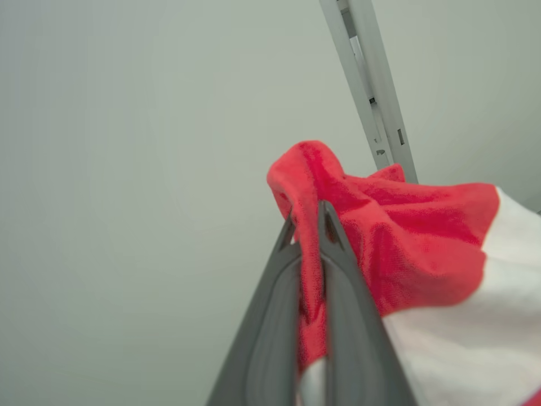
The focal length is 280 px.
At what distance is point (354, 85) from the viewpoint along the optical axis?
1.604 ft

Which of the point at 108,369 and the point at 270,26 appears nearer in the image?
the point at 270,26

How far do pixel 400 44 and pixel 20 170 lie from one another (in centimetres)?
69.5

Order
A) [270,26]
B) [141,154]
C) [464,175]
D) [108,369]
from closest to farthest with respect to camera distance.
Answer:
[270,26]
[141,154]
[464,175]
[108,369]

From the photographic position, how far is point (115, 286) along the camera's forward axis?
0.59m

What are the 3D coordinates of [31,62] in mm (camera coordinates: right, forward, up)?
(-365, 439, 215)

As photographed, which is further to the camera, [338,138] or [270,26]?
[338,138]

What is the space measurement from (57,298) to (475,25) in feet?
3.18

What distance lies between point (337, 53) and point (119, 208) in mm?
484

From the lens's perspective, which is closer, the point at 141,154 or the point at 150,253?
the point at 141,154

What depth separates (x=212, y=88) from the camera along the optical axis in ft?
1.55

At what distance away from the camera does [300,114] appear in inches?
19.69

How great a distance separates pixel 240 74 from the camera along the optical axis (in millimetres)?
469

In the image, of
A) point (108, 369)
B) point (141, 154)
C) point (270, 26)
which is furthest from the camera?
point (108, 369)

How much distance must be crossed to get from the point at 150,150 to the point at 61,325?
42.2 cm

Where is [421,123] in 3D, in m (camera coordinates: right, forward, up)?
(0.303, 0.517, 0.160)

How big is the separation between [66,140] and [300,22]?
1.432 feet

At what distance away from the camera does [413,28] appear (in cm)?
45.4

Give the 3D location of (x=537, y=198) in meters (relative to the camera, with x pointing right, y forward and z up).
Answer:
(0.667, 0.602, 0.009)

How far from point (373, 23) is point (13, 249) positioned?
0.77 meters

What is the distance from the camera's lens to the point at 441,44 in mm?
465

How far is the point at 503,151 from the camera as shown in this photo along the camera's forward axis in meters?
0.55

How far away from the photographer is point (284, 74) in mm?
474
